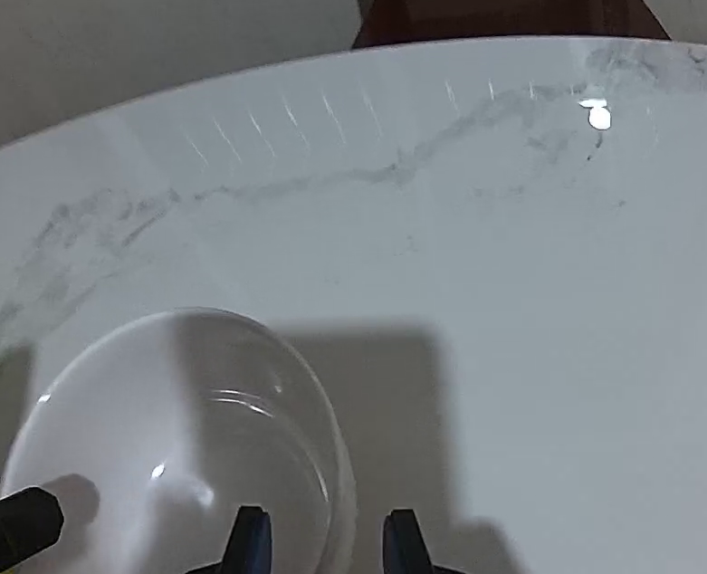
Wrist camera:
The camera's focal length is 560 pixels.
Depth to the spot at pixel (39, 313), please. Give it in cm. 28.3 cm
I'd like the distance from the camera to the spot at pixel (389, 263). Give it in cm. 23.3 cm
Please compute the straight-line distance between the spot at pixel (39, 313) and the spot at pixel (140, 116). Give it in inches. 6.6 in
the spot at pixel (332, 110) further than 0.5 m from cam No
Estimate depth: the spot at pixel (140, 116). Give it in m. 0.375 m
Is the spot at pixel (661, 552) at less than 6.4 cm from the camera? No
